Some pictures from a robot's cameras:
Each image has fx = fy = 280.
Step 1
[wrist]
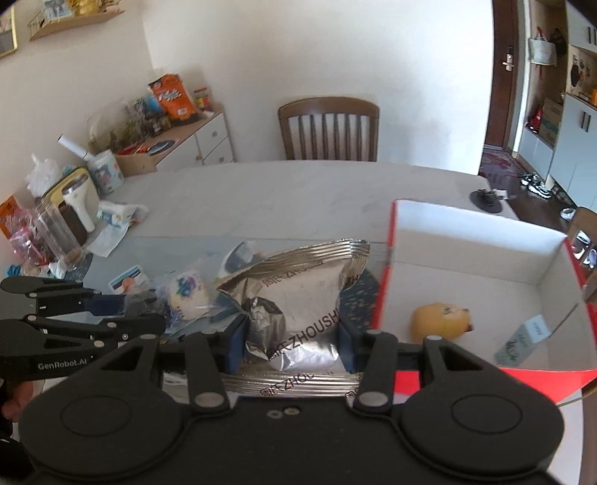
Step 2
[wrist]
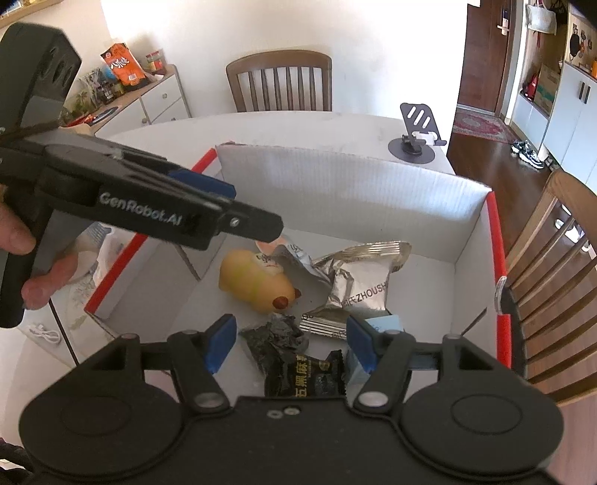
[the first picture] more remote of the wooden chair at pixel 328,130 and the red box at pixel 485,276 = wooden chair
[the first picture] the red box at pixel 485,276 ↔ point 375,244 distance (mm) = 191
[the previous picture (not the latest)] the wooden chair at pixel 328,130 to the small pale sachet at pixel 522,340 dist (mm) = 1203
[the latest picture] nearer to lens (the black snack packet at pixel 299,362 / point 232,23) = black snack packet at pixel 299,362
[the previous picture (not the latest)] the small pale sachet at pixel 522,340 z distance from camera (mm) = 219
